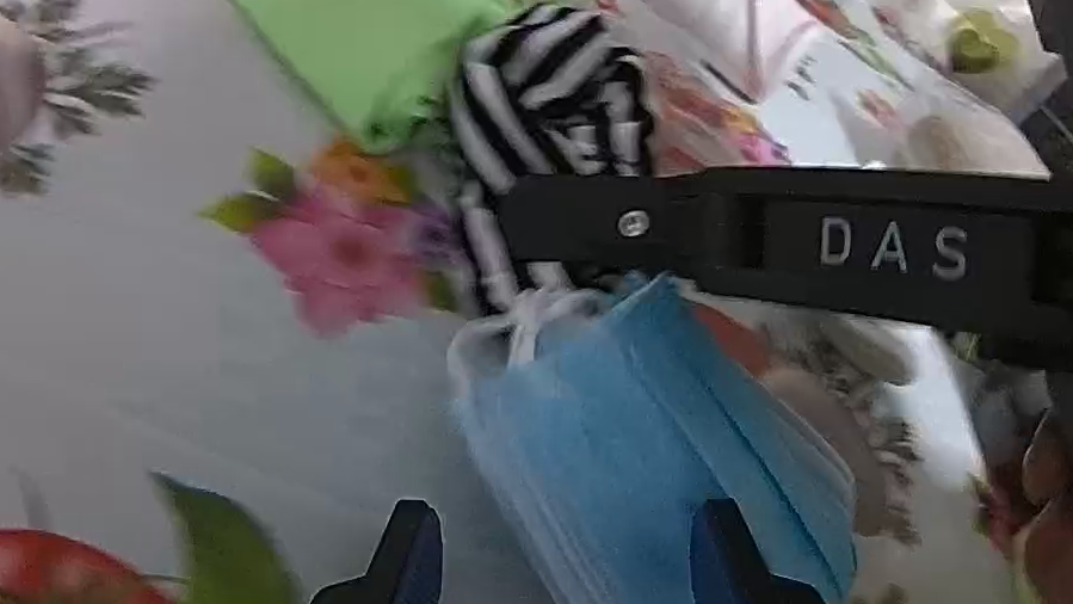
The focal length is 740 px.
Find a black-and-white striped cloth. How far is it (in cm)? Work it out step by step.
Position in the image: (546, 93)
Edge pixels: (460, 161), (650, 150)
Apparent size = sqrt((650 - 460)^2 + (161 - 150)^2) = 190 px
Physical size: about 4.3 cm
Distance from the camera = focal length * physical size / apparent size = 740 * 4.3 / 190 = 16.7 cm
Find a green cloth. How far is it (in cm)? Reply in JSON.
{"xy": [372, 18], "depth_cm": 18.6}
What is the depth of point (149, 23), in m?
0.159
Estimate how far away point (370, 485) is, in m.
0.128
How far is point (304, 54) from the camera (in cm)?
17.4
